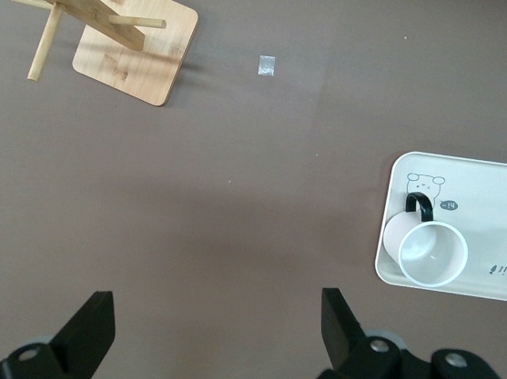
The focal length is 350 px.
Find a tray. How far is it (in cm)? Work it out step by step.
Position in the image: (481, 197)
Edge pixels: (451, 292), (469, 159)
Size in pixels = √((469 - 451)² + (292 - 159)²) = 134 px
True size ≈ 21.9 cm
Depth = focal length × true size / size in pixels = 350 × 21.9 / 134 = 57.2 cm
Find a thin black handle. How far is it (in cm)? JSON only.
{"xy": [414, 197], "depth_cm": 53.6}
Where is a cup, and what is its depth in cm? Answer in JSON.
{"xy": [428, 247], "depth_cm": 56.6}
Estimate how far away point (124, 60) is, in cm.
55.4
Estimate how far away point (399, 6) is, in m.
0.531
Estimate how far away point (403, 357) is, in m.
0.101
